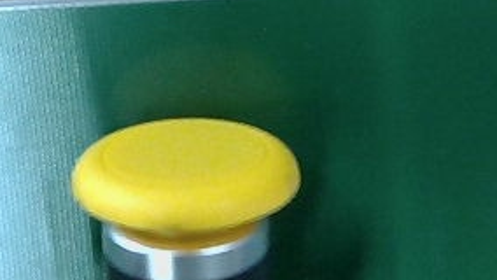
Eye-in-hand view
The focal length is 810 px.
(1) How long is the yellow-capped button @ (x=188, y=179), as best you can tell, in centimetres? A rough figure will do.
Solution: about 4 cm
